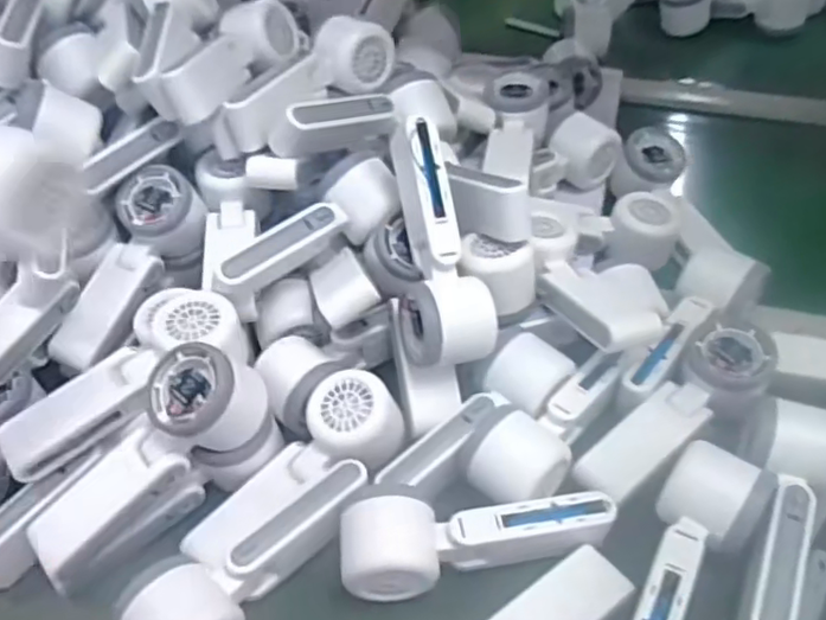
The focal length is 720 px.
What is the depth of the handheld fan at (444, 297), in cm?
49.3
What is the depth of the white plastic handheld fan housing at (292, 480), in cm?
48.0
